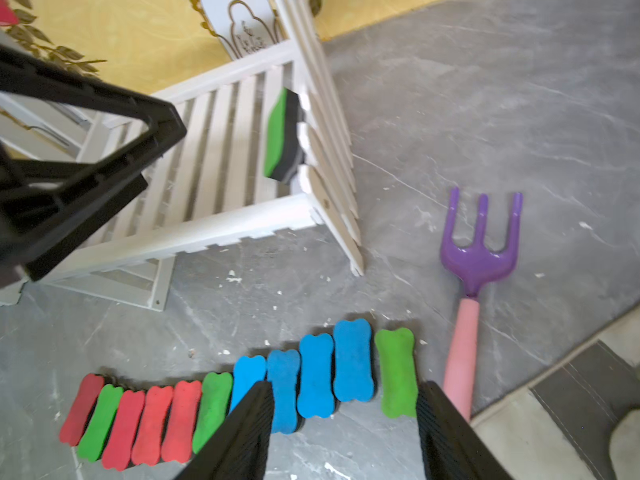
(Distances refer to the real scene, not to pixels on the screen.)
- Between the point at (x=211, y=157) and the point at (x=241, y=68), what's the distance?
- Looks like 110 mm.
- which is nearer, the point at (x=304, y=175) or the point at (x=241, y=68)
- The point at (x=304, y=175), it seems.
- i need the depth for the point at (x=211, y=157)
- 271 mm, roughly.
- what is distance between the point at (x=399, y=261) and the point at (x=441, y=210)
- Roughly 75 mm in a straight line.
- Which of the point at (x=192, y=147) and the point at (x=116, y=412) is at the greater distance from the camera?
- Looks like the point at (x=116, y=412).
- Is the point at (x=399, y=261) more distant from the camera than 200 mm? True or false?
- true
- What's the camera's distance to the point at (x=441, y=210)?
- Roughly 307 mm from the viewpoint.
